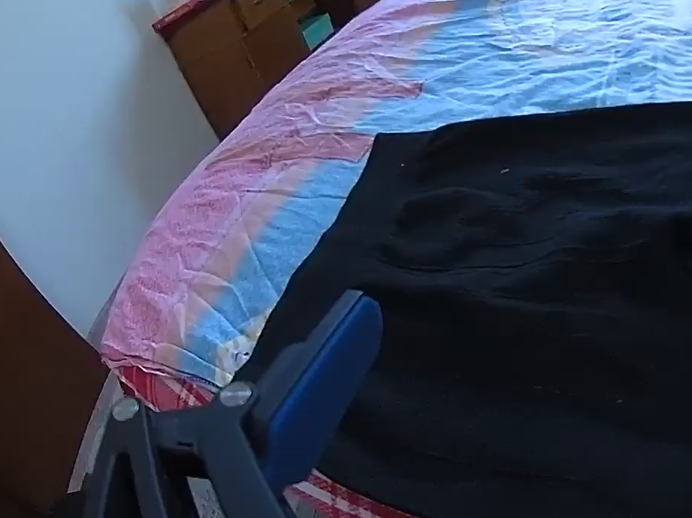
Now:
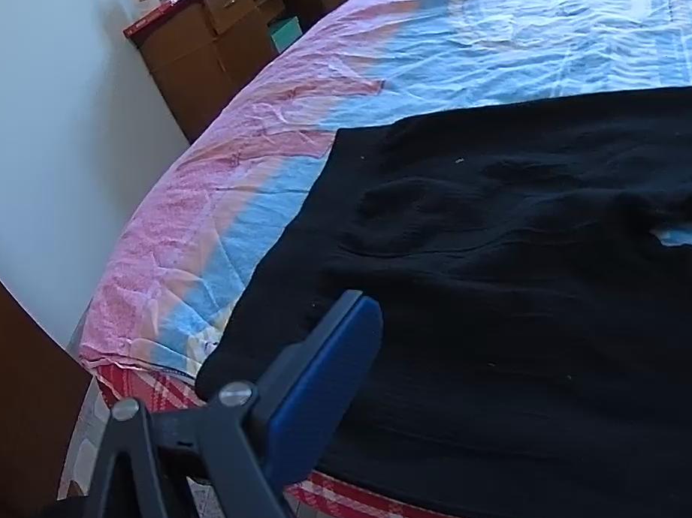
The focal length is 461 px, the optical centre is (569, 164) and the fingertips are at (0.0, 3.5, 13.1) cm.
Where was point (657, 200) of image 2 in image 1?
out of view
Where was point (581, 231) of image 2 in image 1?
[632, 249]
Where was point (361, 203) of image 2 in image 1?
[400, 213]
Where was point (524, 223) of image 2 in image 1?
[574, 240]
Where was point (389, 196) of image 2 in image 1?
[430, 206]
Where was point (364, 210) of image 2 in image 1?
[403, 221]
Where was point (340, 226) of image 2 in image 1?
[378, 237]
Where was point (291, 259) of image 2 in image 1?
[326, 270]
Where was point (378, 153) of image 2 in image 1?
[418, 160]
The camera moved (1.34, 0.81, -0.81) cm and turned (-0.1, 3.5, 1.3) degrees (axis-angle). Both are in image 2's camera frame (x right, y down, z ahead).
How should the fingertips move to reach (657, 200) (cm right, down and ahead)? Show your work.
Match in image 1: out of view, so can't triangulate
Estimated depth: about 24.8 cm
Right of the camera = (x - centre x) * depth / focal length = (657 - 569) * 24.8 / 461 = 4.7 cm
Down from the camera = (y - centre y) * depth / focal length = (200 - 164) * 24.8 / 461 = 1.9 cm
Offset = (right, down, depth) - fingertips = (4.7, 1.9, 24.8) - (0.0, 3.5, 13.1) = (4.7, -1.6, 11.7) cm
Between the fingers? no
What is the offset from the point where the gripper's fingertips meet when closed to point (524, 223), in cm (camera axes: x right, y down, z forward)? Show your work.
Match in image 1: (574, 240)
Lens distortion: small
Corrected for the turn = (574, 240) rotated by (0.1, -3.5, -1.3) degrees = (548, 239)
Disparity in x = 548 - 524 = 24 px
Pixels from centre = 548 - 569 = -21 px
Depth = (focal length * move right - pixels from centre * move ahead) / disparity = (461 * 1.34 - (-21) * (-0.81)) / 24 = (617.74 - 17.01) / 24 = 600.73 / 24 = 25.0 cm
Right of the camera = (x - centre x) * depth / focal length = (524 - 569) * 25.0 / 461 = -2.4 cm
Down from the camera = (y - centre y) * depth / focal length = (223 - 164) * 25.0 / 461 = 3.2 cm
Offset = (right, down, depth) - fingertips = (-2.4, 3.2, 25.0) - (0.0, 3.5, 13.1) = (-2.4, -0.3, 11.9) cm
Between the fingers? no
